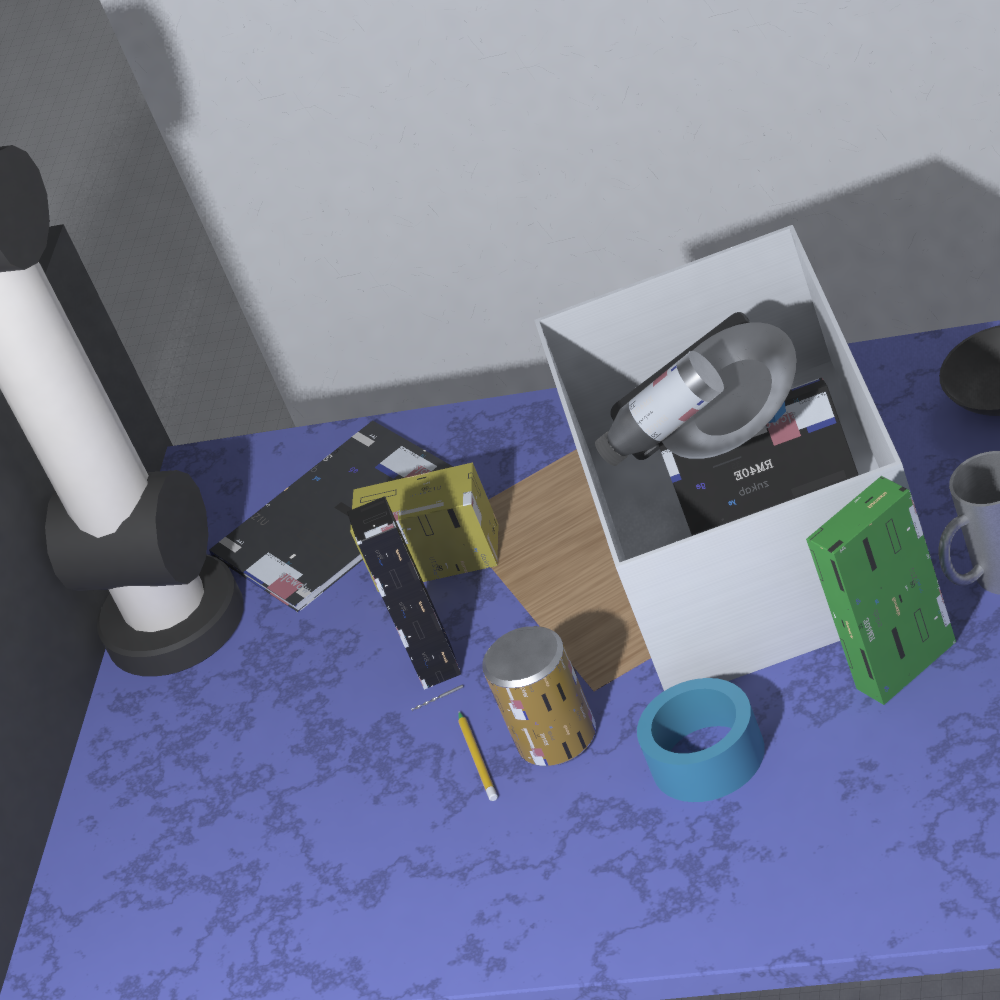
What's the camera's distance to the bottle at (661, 408)? Round it. -> Along the camera's viewing axis, the bottle at (661, 408) is 3.0 metres out.
Which sits further from the lens, the box at (403, 592) or point (539, 376)? -> Ranking point (539, 376) and the box at (403, 592) by depth, the farther comes out as point (539, 376).
How far does the camera sit from point (281, 594)? Round it. -> Along the camera's viewing axis, point (281, 594) is 3.2 metres out.
Give me the range from the camera to point (133, 605). Round it. -> The depth of point (133, 605) is 3.2 metres.
Find the distance between the bottle at (661, 408) and the box at (403, 592). Round it. -> The actual distance between the bottle at (661, 408) and the box at (403, 592) is close to 0.3 metres.
Let me check the distance from point (507, 641) to point (133, 605). Round it. -> The actual distance between point (507, 641) and point (133, 605) is close to 0.4 metres.
